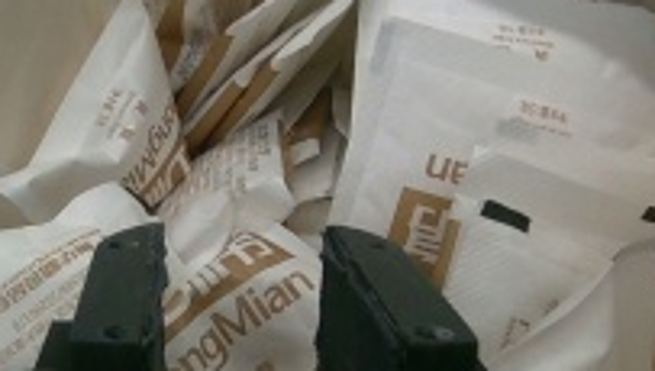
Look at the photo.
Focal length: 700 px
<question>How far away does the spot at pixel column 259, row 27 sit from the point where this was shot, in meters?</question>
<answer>0.159</answer>
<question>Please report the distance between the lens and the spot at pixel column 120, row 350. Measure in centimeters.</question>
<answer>6.8</answer>
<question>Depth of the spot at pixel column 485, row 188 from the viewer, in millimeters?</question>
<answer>126</answer>
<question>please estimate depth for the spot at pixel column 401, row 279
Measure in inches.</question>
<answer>3.4</answer>
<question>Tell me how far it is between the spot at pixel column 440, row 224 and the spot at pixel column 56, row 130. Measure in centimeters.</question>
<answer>8.0</answer>
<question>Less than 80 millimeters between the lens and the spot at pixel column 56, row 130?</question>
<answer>no</answer>
